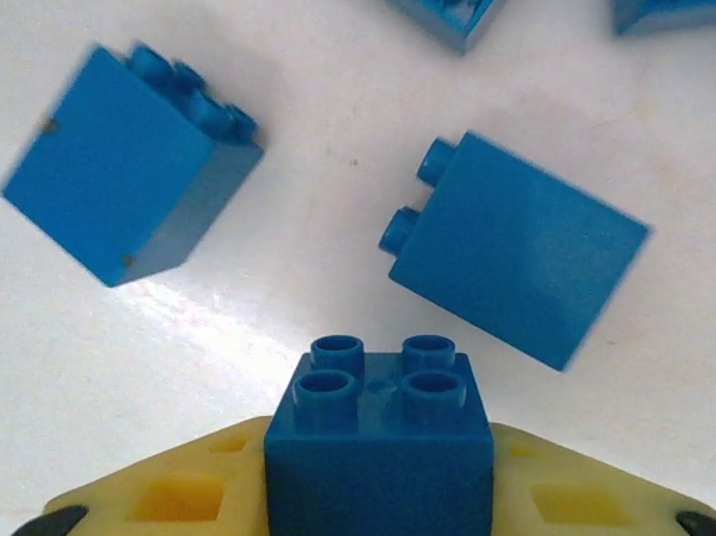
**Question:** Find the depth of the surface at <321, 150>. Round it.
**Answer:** ~0.13 m

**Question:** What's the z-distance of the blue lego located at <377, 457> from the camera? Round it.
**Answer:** ~0.07 m

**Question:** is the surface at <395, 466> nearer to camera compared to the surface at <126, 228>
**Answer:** Yes

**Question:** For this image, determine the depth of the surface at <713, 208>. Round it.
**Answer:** ~0.12 m

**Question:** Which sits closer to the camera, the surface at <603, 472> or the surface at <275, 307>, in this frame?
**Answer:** The surface at <603, 472>

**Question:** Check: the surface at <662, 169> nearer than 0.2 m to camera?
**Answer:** Yes

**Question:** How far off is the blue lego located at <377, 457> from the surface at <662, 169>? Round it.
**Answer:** ~0.10 m

